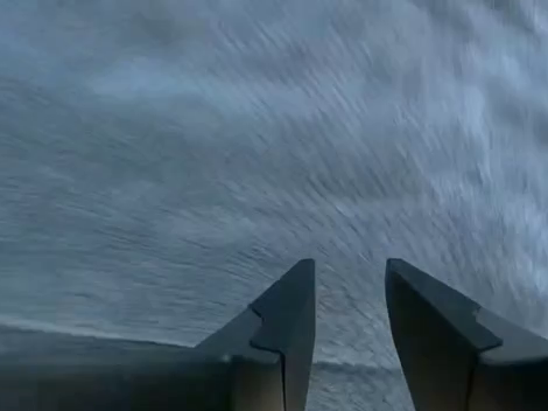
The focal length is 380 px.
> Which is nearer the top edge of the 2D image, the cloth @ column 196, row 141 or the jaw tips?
the cloth @ column 196, row 141
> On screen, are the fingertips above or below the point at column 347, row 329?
above
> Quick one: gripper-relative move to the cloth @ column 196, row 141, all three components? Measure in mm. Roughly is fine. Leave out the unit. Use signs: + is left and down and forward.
+78, -22, +109
